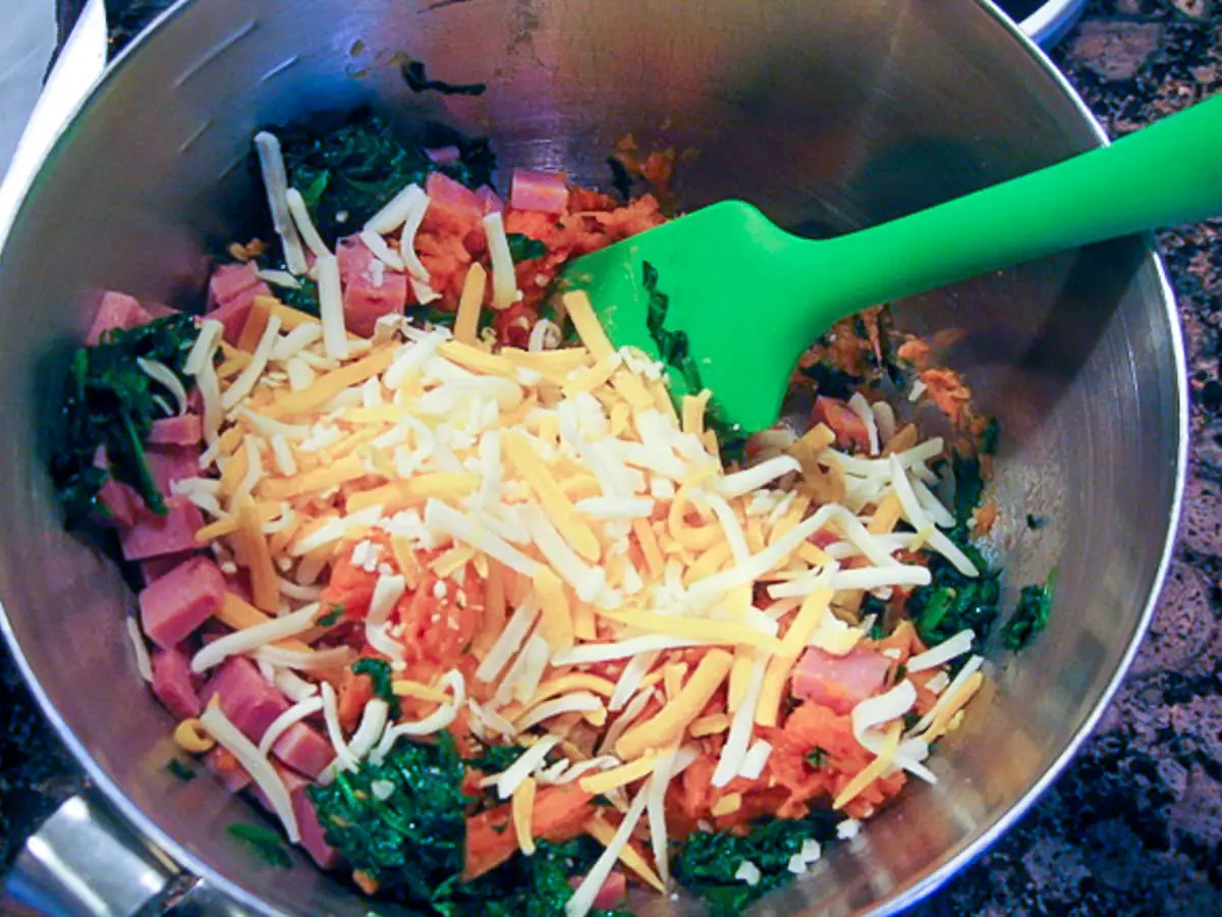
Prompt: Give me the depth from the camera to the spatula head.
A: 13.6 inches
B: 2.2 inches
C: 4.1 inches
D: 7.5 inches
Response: A

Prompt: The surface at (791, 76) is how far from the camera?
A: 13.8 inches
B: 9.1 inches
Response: A

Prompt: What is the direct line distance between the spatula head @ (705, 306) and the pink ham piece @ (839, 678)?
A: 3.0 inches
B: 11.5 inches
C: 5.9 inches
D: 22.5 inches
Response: A

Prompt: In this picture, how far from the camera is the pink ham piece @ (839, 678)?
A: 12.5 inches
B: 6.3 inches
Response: A

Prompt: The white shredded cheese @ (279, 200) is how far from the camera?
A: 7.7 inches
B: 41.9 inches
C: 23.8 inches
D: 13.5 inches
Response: D

